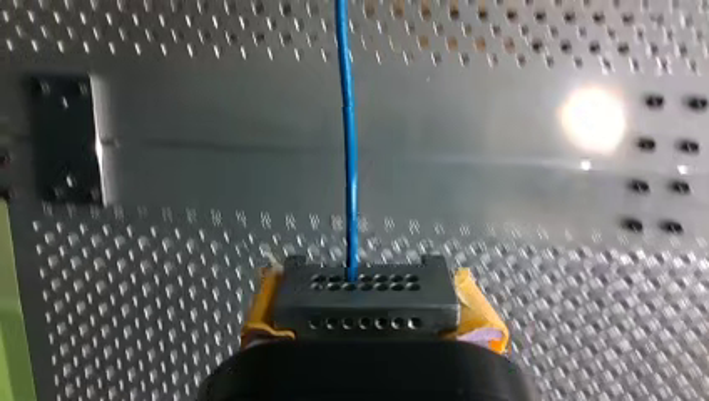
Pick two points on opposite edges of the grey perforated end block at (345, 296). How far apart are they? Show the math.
Real span ~ 3.9 cm
Opposite edges: (276, 296), (455, 296)
Span in the image = 455 - 276 = 179 px
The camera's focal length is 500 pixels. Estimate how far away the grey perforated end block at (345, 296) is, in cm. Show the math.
Depth = focal length * real span / span in the image = 500 * 3.9 / 179 = 10.9 cm
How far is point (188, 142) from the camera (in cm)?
39.3
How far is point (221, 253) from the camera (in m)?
0.415
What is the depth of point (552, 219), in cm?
39.1
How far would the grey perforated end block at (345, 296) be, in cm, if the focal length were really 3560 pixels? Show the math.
Depth = focal length * real span / span in the image = 3560 * 3.9 / 179 = 77.6 cm
